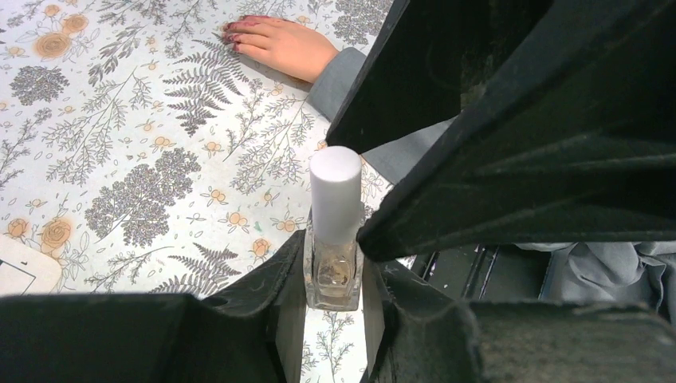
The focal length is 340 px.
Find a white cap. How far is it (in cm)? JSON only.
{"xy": [334, 161], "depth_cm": 9.8}
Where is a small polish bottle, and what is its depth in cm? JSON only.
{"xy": [332, 253], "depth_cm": 11.4}
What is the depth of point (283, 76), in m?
0.44
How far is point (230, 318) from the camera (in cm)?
4.2
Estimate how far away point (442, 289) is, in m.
0.37
